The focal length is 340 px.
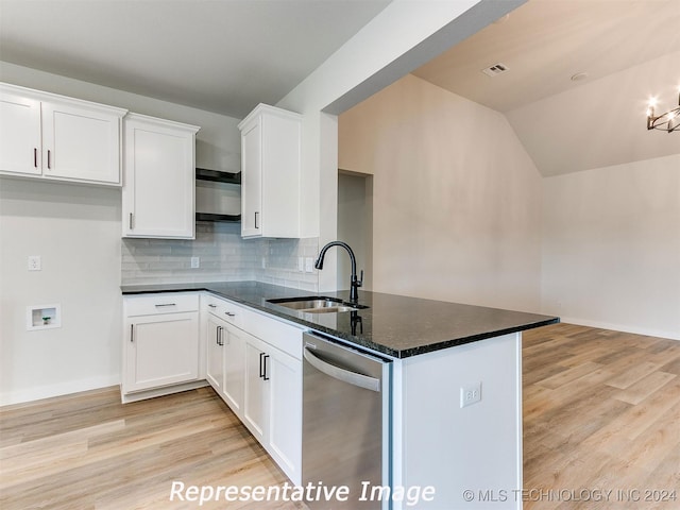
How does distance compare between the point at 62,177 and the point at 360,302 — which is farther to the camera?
the point at 62,177

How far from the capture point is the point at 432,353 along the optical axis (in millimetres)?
1179

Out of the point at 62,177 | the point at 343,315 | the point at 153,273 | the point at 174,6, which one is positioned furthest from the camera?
the point at 153,273

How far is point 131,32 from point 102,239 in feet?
5.54

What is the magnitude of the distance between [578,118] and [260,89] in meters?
4.78

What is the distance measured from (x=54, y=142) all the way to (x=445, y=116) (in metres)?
4.27

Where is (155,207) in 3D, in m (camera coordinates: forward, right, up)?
(2.94, -1.58, 0.41)

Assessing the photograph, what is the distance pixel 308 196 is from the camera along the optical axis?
9.12 ft

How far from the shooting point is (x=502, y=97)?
16.1 ft

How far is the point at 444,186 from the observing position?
15.4 feet

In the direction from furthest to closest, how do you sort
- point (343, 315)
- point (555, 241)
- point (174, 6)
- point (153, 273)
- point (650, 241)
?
point (555, 241)
point (650, 241)
point (153, 273)
point (174, 6)
point (343, 315)

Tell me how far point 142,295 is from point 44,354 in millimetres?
992

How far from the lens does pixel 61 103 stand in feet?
8.29

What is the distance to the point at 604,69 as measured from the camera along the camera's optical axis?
423 centimetres

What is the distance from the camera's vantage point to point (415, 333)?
125 centimetres

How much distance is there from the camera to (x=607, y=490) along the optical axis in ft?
5.88

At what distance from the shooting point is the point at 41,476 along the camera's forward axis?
1.85 metres

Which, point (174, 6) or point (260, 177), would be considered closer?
point (174, 6)

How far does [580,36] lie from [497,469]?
4.03 metres

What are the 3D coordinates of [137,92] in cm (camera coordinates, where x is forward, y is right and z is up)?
(313, -185, 148)

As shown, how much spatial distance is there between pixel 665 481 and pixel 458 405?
1616mm

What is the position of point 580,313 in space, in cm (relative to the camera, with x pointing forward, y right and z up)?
(601, 422, -103)
